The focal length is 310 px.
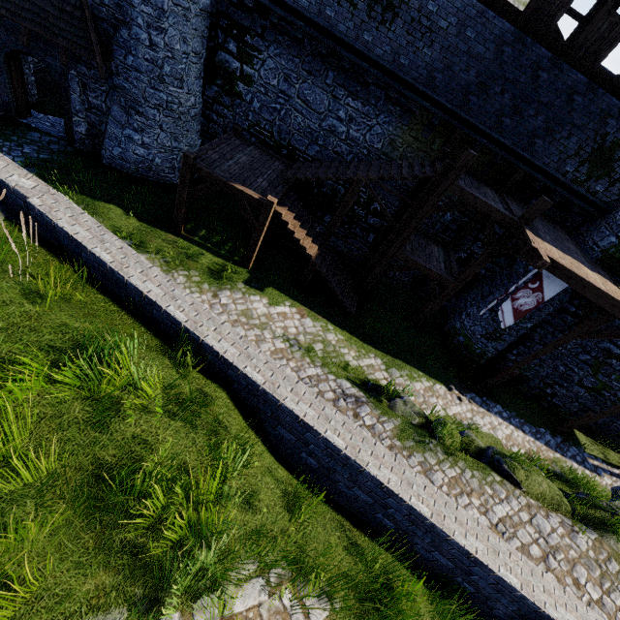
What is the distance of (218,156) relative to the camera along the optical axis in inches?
438

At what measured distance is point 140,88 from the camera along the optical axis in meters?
11.3

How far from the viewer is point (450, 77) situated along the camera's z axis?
11.0 m

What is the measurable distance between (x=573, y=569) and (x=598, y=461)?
910 centimetres

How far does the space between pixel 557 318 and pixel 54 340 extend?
1631cm

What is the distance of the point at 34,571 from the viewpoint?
2.55 metres

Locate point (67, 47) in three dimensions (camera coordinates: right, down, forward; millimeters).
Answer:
(-8189, -8843, 10461)

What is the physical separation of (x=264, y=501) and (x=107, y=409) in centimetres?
219

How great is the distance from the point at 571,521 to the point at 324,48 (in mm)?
17148

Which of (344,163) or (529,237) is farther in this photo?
(344,163)

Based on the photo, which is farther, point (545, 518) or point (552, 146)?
point (552, 146)

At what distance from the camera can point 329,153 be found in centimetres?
1402

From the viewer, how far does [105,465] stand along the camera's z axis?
3.20 meters

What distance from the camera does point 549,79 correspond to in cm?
1047

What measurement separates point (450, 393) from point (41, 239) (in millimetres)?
13442

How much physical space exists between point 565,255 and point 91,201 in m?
16.8

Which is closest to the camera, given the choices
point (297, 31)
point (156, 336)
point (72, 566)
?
point (72, 566)

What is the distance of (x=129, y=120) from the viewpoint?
1223 cm

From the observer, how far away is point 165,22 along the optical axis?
33.5 feet

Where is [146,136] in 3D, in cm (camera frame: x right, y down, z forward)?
(-651, -694, 1237)

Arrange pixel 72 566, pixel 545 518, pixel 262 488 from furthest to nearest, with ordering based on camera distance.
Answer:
pixel 545 518
pixel 262 488
pixel 72 566

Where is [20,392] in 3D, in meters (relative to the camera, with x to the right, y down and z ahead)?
(-2.98, 0.85, 3.20)

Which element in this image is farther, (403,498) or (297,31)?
(297,31)
